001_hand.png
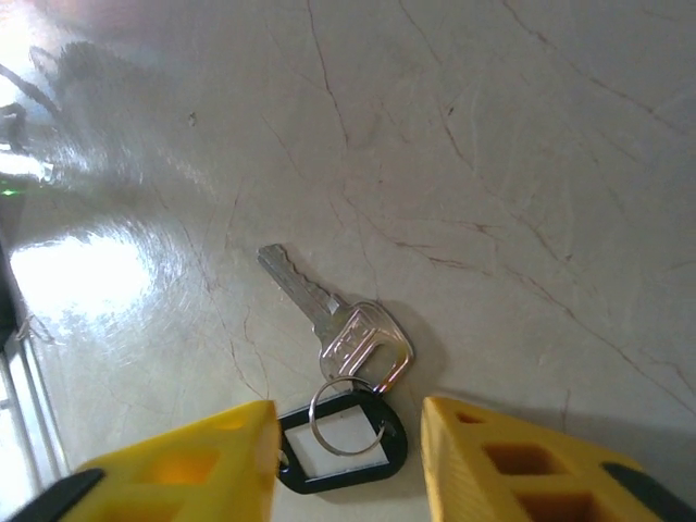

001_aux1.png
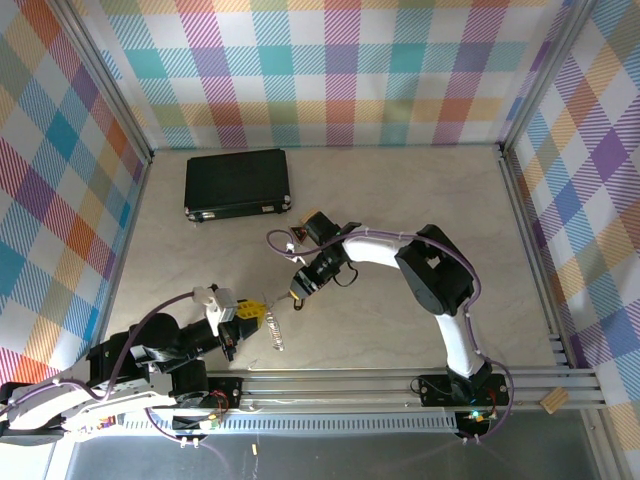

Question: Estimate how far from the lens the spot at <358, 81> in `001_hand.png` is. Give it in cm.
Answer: around 10.0cm

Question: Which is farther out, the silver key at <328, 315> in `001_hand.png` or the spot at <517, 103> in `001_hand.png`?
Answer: the silver key at <328, 315> in `001_hand.png`

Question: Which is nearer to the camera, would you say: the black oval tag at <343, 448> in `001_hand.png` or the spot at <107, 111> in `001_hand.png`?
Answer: the black oval tag at <343, 448> in `001_hand.png`

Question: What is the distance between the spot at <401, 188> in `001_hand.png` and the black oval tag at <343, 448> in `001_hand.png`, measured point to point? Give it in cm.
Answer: around 6.7cm

